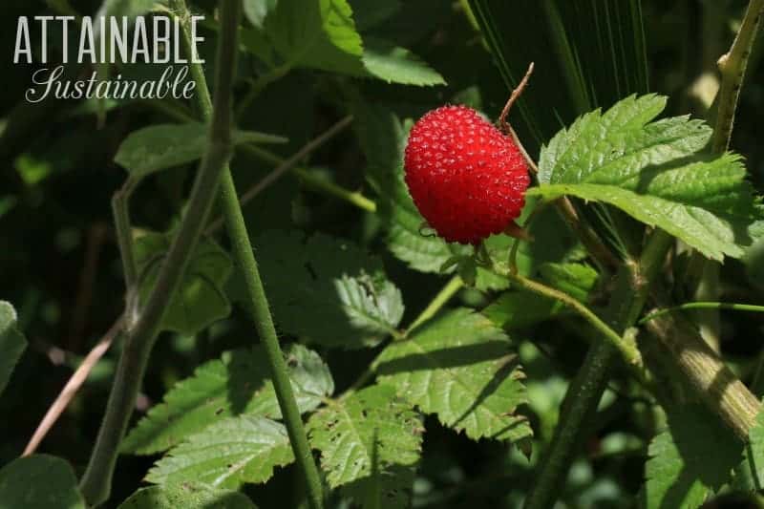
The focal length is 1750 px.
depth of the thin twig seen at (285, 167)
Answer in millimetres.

338 mm

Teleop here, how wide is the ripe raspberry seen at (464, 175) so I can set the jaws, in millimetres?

20 mm

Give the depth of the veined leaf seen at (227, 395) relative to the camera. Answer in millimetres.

303 mm

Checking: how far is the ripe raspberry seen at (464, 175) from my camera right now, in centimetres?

25.7 cm

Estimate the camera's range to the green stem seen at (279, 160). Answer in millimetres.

340 mm

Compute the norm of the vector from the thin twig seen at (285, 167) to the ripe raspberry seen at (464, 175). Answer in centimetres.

8.7 cm

